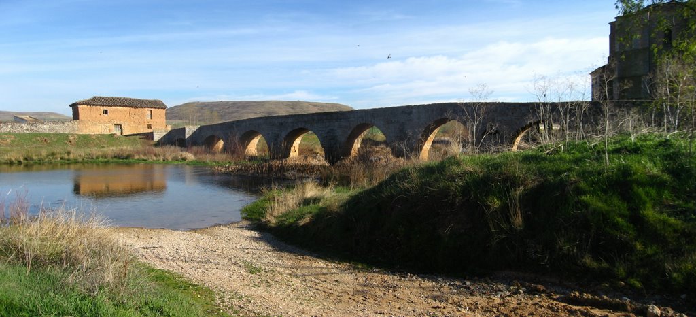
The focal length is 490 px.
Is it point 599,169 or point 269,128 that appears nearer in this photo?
point 599,169

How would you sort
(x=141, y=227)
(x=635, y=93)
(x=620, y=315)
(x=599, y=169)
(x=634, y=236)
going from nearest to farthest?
(x=620, y=315) → (x=634, y=236) → (x=599, y=169) → (x=141, y=227) → (x=635, y=93)

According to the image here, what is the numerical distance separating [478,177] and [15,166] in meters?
34.4

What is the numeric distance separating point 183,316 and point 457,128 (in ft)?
66.8

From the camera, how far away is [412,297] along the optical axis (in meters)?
6.29

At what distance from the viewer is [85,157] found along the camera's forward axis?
37750 millimetres

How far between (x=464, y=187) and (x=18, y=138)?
47.3m

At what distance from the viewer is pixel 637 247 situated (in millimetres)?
6133

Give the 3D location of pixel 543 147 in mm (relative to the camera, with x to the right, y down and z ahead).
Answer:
(3810, -219, 9586)

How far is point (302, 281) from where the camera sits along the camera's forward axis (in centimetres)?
691

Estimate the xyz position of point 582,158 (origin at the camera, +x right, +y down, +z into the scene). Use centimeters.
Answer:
(392, 1, 821)

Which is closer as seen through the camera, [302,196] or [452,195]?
[452,195]

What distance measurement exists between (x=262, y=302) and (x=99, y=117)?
59179 millimetres

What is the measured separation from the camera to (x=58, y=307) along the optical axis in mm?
3900

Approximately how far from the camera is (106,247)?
567 cm

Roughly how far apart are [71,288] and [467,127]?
1899 centimetres

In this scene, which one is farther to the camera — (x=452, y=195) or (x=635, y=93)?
(x=635, y=93)

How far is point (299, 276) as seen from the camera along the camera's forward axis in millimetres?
7223

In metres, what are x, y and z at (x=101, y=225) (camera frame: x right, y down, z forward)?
(-3.48, 0.94, 6.94)

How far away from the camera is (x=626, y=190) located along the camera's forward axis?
6.88 meters

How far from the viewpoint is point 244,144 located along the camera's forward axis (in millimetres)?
43906

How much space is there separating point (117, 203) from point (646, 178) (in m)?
15.3

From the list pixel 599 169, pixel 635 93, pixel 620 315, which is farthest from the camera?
pixel 635 93
